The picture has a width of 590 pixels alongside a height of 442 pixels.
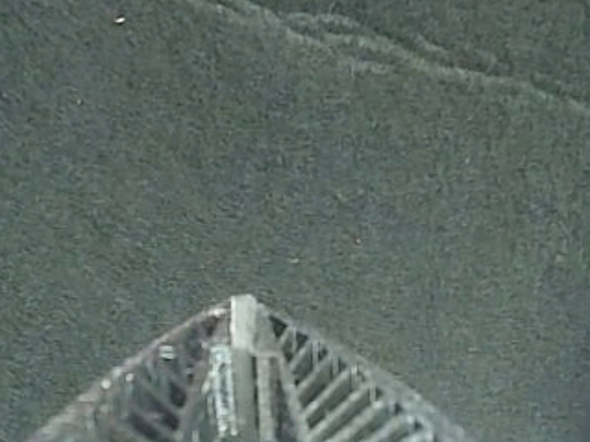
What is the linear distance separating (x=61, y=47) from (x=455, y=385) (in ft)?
0.579

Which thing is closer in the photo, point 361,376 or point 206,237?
point 361,376

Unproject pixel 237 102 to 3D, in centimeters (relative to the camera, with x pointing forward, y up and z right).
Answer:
(28.6, 4.0, -1.9)

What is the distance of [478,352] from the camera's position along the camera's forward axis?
0.287 m

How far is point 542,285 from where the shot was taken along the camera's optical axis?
0.286m

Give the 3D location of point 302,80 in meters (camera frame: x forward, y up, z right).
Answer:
(0.284, 0.048, 0.003)

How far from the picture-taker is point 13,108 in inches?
11.36

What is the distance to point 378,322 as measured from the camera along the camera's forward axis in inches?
11.35

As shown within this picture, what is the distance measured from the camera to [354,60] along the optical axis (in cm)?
28.3

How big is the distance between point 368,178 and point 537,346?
82mm

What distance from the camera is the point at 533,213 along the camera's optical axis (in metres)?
0.285

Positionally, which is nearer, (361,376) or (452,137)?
(361,376)

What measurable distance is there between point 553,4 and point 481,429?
147mm

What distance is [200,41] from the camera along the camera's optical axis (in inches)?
11.19

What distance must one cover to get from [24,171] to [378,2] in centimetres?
13.3

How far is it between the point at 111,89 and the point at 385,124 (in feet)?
0.307

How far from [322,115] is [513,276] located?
0.085 metres

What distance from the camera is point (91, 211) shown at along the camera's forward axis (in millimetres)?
292

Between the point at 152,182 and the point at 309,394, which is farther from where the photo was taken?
the point at 152,182

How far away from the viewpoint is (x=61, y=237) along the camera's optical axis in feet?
0.964

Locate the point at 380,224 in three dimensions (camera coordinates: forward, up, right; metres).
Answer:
(0.287, -0.001, 0.029)
